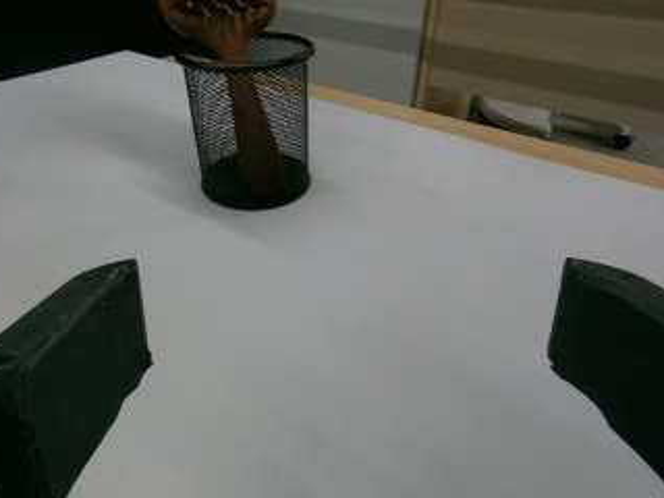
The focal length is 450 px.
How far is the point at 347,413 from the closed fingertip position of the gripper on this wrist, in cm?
9.9

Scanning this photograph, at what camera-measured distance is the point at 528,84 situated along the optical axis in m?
1.33

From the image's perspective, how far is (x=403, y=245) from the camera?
0.943ft

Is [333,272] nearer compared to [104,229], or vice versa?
[333,272]

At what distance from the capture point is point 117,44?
3.342 ft

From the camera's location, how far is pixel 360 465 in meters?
0.17

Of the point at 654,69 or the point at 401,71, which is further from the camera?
the point at 401,71

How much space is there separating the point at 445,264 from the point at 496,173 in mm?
137

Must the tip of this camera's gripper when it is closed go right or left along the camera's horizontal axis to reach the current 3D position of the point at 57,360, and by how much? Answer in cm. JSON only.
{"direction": "left", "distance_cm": 4.2}

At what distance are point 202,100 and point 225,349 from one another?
15.7 cm

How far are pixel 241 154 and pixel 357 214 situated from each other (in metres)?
0.09

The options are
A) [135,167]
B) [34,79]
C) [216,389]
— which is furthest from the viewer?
[34,79]

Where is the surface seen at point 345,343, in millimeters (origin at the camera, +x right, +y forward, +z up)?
(6, 222, -46)

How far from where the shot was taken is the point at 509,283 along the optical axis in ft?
0.86

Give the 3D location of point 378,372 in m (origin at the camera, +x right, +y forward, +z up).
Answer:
(0.021, 0.208, -0.057)

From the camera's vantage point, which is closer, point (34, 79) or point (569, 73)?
point (34, 79)

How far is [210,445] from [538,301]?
0.607 ft

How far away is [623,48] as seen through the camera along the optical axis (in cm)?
116.6

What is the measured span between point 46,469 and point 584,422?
0.20 meters

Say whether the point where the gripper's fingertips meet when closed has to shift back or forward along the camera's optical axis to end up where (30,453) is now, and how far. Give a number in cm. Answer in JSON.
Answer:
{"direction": "back", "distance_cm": 5.6}

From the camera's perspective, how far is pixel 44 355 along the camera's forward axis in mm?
59

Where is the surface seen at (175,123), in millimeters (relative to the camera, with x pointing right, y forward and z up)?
(-153, 430, 122)

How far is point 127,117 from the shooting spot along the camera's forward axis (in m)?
0.44

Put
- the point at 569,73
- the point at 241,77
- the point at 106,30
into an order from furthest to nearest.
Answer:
the point at 569,73 > the point at 106,30 > the point at 241,77

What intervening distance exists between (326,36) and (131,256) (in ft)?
4.91

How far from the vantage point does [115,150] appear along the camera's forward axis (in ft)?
1.24

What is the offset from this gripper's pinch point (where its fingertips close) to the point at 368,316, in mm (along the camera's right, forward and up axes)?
(16, 124, -27)
